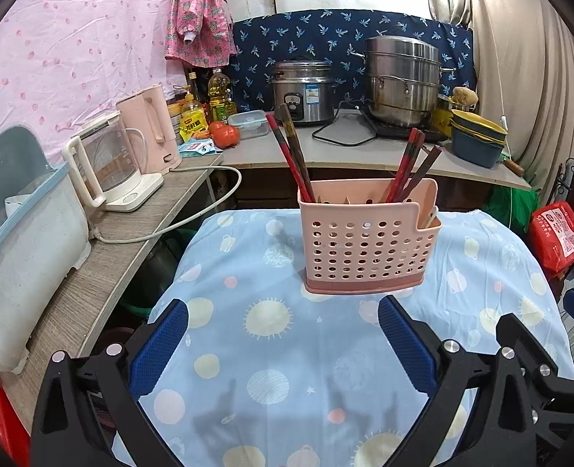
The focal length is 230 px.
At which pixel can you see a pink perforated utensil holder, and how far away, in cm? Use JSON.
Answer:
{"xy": [368, 237], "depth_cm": 26.2}

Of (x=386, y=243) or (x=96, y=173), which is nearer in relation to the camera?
(x=386, y=243)

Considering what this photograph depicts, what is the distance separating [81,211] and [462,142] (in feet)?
3.357

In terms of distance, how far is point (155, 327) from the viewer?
0.078 meters

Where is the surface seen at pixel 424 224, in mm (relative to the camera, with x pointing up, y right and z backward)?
(12, 193, -287)

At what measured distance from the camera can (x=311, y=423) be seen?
19.4cm

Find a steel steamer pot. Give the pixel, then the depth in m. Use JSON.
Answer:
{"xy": [403, 81], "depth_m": 0.559}

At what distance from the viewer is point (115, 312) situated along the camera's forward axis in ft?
1.700

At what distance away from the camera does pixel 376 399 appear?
204 millimetres

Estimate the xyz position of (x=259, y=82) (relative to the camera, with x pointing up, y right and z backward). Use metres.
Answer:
(0.753, -0.135, -0.990)

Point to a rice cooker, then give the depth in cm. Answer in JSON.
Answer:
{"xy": [304, 92], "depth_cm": 72.8}

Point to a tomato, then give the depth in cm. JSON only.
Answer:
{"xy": [226, 134], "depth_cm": 70.2}

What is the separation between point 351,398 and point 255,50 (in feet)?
4.118

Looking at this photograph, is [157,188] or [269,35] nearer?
[157,188]

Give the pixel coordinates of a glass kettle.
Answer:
(106, 165)

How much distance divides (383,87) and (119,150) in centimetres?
79.1

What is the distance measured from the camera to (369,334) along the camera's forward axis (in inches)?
10.56

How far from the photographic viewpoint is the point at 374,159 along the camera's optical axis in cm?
58.7

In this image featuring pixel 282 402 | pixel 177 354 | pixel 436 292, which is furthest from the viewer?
pixel 436 292

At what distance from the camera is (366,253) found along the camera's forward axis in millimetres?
278

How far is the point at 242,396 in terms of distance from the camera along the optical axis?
222mm

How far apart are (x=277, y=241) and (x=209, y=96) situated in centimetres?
76.4
